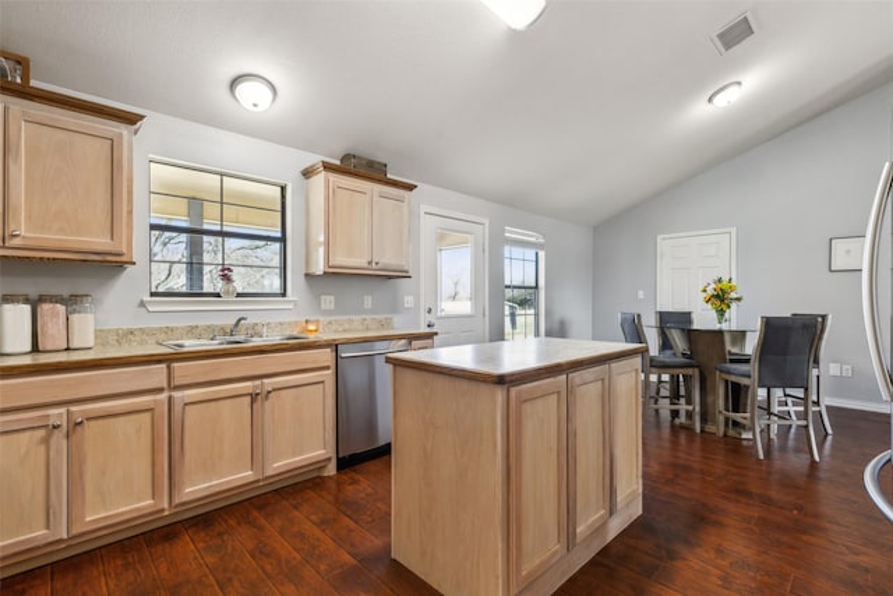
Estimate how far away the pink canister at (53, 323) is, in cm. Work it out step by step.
Edges: (51, 294), (52, 351)
Physical span ≈ 28.7 cm
Span in pixels = √((52 - 51)² + (351 - 294)²) = 57 px
Focal length ≈ 430 px
Distance = focal length · physical span / span in pixels = 430 · 28.7 / 57 = 216.5 cm
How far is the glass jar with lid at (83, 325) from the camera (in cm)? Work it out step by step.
Edges: (81, 294), (81, 349)
Physical span ≈ 29.2 cm
Span in pixels = 349 - 294 = 55 px
Distance = focal length · physical span / span in pixels = 430 · 29.2 / 55 = 228.3 cm
